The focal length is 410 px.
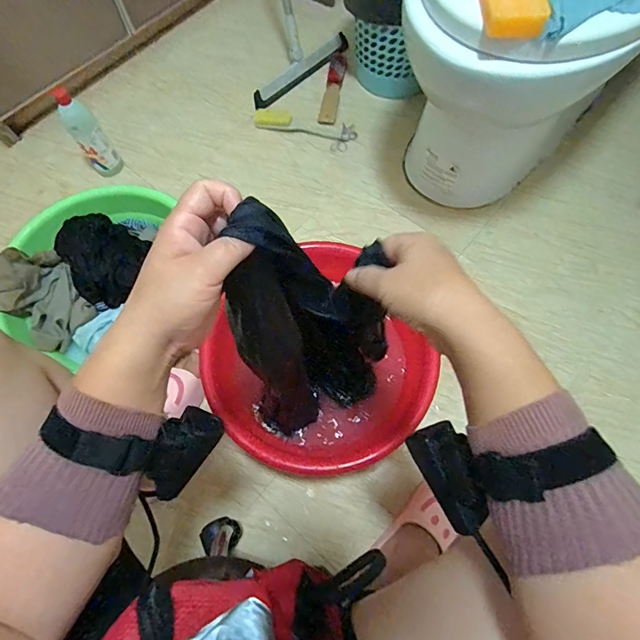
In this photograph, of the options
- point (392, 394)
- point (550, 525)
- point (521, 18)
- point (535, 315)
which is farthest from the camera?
point (535, 315)

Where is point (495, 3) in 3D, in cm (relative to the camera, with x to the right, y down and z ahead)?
(19.9, -35.9, 46.2)

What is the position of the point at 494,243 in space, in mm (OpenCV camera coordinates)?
(361, -159, 860)

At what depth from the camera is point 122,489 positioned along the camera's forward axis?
29.7 centimetres

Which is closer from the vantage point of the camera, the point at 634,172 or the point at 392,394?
the point at 392,394

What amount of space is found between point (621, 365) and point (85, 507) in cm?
86.0

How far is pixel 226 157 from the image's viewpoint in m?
0.925

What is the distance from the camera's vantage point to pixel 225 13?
108.7 centimetres

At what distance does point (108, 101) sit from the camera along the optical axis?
0.984 metres

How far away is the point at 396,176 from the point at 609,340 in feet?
1.725

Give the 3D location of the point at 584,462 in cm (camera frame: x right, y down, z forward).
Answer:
(14.4, 7.7, 23.0)

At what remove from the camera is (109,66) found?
1.000 meters

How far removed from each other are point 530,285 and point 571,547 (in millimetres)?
699

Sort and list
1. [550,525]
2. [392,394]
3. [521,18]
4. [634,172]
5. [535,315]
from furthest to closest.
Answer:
[634,172], [535,315], [392,394], [521,18], [550,525]

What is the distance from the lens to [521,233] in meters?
0.869

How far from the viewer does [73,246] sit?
747 mm

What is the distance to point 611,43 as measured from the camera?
49.1 cm

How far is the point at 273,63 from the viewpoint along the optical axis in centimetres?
111.9

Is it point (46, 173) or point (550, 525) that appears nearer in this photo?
point (550, 525)

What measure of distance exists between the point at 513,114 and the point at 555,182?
0.351 metres

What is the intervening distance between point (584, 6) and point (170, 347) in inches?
22.64

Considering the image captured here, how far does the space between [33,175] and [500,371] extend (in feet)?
3.697

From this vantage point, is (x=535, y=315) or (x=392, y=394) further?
(x=535, y=315)
